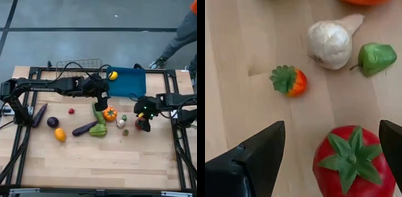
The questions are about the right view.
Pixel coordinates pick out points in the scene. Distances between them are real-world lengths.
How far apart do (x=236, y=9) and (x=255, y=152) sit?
23.0 cm

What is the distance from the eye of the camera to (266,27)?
8.78 inches

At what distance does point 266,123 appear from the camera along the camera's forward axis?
21.5 cm

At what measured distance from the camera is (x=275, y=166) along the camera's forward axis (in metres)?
0.09

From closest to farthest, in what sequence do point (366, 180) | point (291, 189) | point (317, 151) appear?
point (366, 180) < point (317, 151) < point (291, 189)

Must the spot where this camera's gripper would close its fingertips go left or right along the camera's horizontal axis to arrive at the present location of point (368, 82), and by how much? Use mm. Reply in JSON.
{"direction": "right", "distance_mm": 50}

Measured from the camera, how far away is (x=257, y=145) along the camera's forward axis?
74 millimetres

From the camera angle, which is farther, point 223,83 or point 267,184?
point 223,83

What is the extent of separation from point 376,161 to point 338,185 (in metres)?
0.03

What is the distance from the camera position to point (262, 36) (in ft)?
0.73

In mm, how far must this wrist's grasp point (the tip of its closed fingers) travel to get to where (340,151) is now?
29

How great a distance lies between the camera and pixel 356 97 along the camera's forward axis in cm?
18.4

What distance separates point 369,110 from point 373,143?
5.3 cm

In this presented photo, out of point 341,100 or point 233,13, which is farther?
point 233,13

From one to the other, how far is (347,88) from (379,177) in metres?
0.10

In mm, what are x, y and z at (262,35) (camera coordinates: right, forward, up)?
(-50, 224, 78)

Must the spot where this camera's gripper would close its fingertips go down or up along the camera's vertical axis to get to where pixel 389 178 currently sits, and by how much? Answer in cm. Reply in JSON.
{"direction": "down", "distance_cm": 3.7}

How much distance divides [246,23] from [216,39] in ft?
0.16

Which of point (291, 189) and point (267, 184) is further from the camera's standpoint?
point (291, 189)

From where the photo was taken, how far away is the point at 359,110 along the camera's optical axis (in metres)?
0.18

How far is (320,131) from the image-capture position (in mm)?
193

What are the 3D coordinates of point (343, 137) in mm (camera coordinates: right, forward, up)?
(32, 139, -31)

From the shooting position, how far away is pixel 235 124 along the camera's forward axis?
22.8 centimetres

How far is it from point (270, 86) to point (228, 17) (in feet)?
0.37

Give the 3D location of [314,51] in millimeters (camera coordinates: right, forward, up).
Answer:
(10, 165, 44)

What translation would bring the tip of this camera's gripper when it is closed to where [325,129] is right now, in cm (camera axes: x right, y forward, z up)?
(0.5, 8.4, -1.5)

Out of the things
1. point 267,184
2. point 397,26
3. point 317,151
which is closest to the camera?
point 267,184
